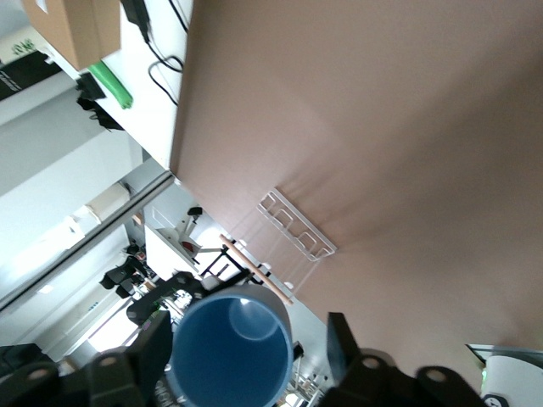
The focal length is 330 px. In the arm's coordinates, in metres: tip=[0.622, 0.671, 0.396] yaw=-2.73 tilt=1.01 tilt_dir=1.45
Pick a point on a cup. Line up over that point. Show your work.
Cup: at (231, 354)
Where the gripper would land: (490, 29)
Gap right in the image ≈ -0.024 m
Gap up in the image ≈ -0.115 m
Image right, in the arm's axes = (cos(yaw), sin(yaw)) = (cos(-2.73), sin(-2.73)) = (-0.916, -0.400)
Image up, in the arm's axes = (-sin(yaw), cos(yaw)) = (0.400, -0.916)
Move = gap right × image right + gap up × image up = -0.024 × (-0.916, -0.400) + (-0.115) × (0.400, -0.916) = (-0.024, 0.115) m
Target = tip + move = (0.622, 0.671) + (-0.024, 0.115) = (0.598, 0.786) m
Length of the move = √((-0.024)² + 0.115²) = 0.117 m
Lined up to begin with (within 0.02 m)? 0.117 ≥ 0.02, so no
